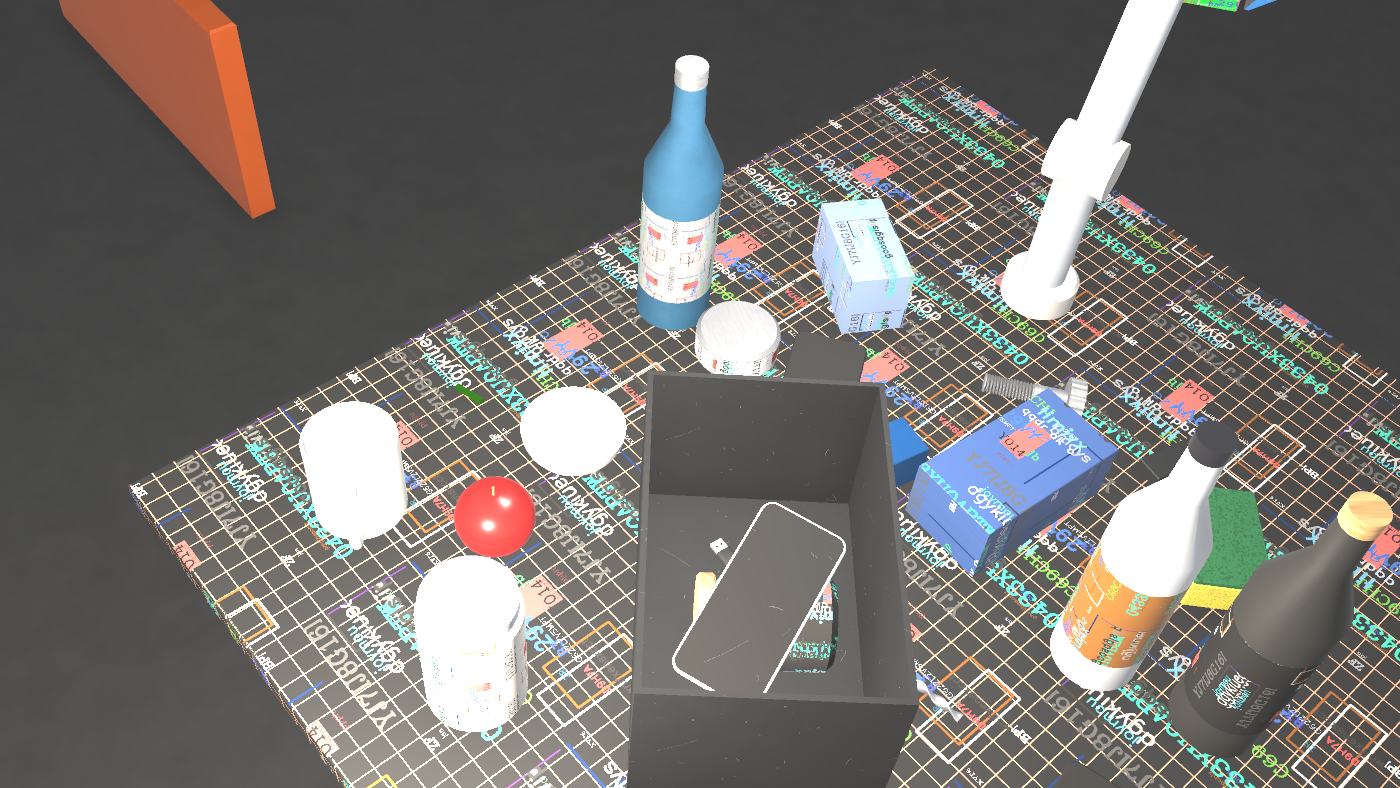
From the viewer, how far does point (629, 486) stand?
127.3 cm

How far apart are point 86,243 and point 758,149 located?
1.20 meters

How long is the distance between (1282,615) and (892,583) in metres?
0.28

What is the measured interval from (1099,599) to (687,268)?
50.5cm

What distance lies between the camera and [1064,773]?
1.10 m

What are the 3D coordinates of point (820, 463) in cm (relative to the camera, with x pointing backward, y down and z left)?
(-122.9, 6.3, -10.8)

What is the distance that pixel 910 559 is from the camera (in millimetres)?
1243

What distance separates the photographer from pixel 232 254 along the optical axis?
2.31 metres

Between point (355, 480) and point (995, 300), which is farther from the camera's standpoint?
point (995, 300)

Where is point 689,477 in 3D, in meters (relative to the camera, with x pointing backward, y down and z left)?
(-1.246, 0.076, 0.010)

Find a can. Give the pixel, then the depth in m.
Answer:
(737, 339), 1.358 m

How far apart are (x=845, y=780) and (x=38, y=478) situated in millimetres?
1432

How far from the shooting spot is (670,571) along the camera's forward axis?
3.977 feet

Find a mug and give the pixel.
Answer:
(350, 451)

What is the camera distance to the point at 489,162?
250.8 centimetres

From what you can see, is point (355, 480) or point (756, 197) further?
point (756, 197)

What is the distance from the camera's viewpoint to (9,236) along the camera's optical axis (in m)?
2.29

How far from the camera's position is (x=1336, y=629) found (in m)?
0.99

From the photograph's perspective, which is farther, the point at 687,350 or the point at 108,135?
the point at 108,135
